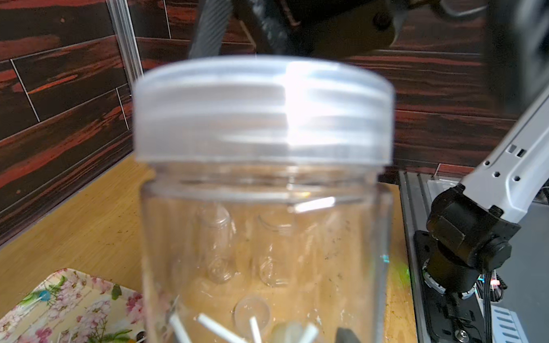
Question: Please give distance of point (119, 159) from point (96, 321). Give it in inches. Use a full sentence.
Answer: The segment joining point (119, 159) and point (96, 321) has a length of 18.7 in.

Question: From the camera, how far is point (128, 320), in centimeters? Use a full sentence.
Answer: Looking through the camera, point (128, 320) is about 35.3 cm away.

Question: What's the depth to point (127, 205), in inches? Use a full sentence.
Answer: From the viewpoint of this photo, point (127, 205) is 21.6 in away.

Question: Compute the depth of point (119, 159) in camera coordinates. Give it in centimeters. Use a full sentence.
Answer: Point (119, 159) lies at roughly 72.5 cm from the camera.

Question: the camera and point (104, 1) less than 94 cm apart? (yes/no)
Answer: Yes

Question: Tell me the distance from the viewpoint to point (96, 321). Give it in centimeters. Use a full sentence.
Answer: Measured from the camera, point (96, 321) is 34.8 cm away.

